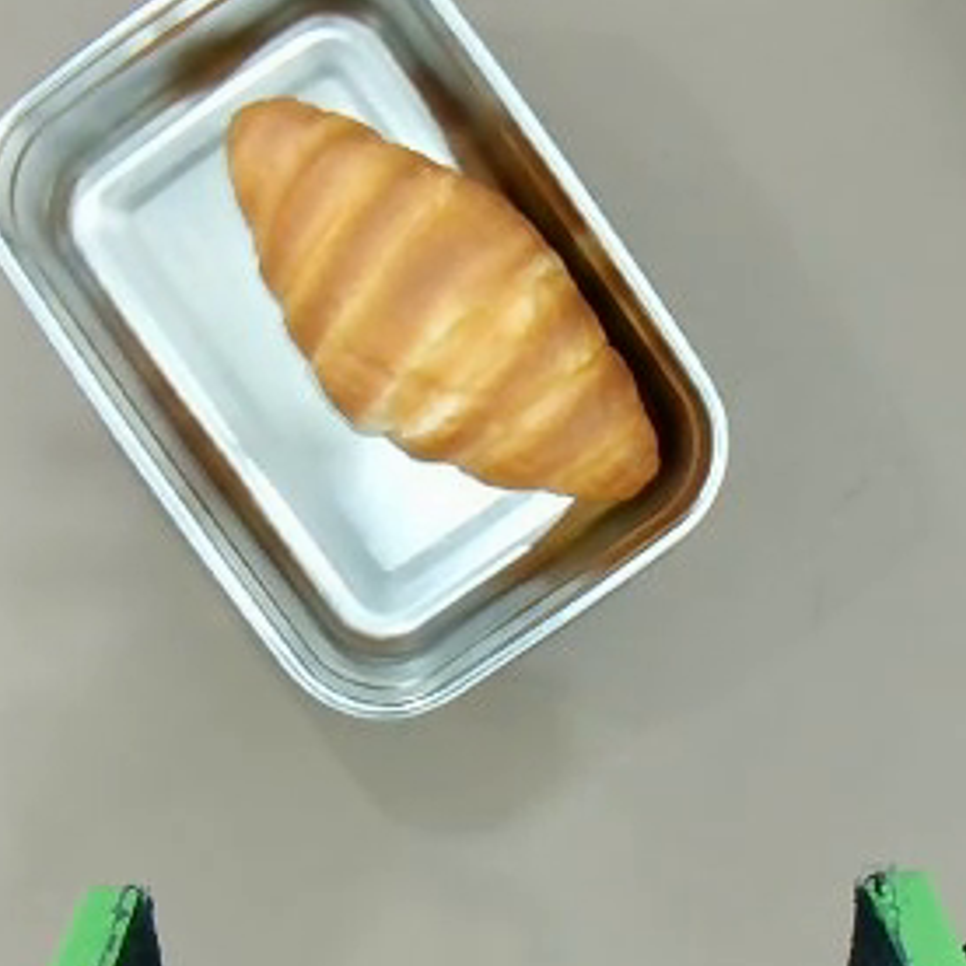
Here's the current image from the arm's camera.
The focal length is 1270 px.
Of the golden croissant at pixel (432, 306) and the container at pixel (390, 579), the lower depth value goes to the golden croissant.
The actual length of the golden croissant at pixel (432, 306) is close to 12.0 cm.
The true width of the golden croissant at pixel (432, 306) is 6.7 cm.
